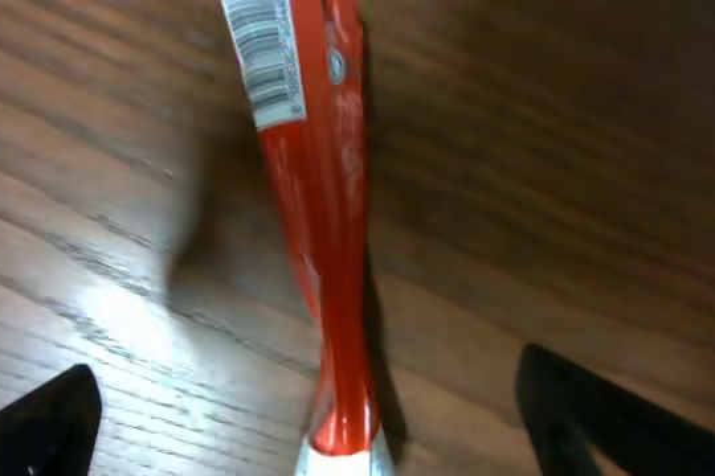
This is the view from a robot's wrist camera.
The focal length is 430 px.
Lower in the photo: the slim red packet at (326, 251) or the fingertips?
The fingertips.

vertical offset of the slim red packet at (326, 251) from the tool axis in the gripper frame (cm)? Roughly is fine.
2 up

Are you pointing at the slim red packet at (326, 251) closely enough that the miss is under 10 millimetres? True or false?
False.

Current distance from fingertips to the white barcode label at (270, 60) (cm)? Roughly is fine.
8

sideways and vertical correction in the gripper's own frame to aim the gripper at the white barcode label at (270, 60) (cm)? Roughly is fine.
1 left, then 7 up

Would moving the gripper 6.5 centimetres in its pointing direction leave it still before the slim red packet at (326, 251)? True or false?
False.

